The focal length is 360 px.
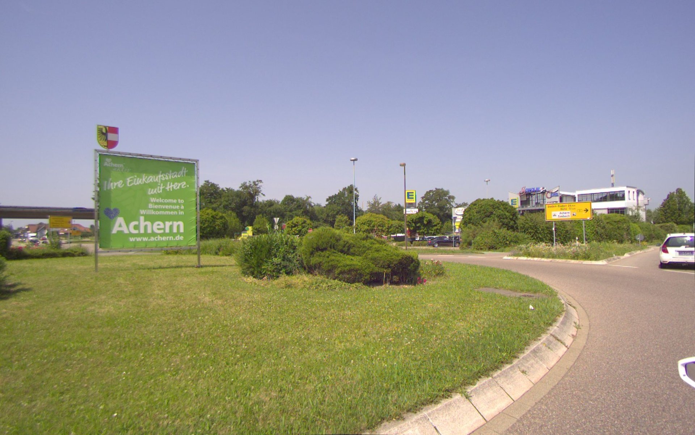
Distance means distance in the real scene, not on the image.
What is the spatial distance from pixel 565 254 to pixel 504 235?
545 inches

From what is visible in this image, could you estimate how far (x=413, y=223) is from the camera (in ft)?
179

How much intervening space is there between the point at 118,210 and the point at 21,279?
2.95 meters

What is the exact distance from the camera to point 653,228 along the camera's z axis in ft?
194

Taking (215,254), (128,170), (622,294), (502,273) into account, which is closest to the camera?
(622,294)

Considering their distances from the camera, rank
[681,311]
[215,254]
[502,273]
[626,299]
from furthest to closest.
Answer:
[215,254], [502,273], [626,299], [681,311]

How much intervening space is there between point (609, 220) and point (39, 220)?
60426mm

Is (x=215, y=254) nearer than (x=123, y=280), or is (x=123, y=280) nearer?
(x=123, y=280)

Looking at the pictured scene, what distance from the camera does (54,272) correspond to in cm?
859

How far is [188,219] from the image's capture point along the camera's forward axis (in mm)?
11143

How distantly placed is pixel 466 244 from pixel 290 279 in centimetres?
3368

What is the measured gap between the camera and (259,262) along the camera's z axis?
386 inches

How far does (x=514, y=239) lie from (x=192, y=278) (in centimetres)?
3412

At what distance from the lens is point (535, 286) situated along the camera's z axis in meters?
8.30

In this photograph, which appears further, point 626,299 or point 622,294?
point 622,294

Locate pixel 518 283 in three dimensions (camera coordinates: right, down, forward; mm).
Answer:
(4181, 1506, 8838)

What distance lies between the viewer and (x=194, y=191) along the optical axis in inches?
440

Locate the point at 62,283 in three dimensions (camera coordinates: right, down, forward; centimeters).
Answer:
(-580, 122, 718)

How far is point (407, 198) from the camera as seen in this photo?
56474 millimetres

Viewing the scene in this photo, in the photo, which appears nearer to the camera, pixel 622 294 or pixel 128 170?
pixel 622 294

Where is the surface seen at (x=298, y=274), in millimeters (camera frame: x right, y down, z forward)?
(-1289, 1282, 8804)

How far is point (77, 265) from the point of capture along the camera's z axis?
10167 mm

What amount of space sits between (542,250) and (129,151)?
23432 millimetres
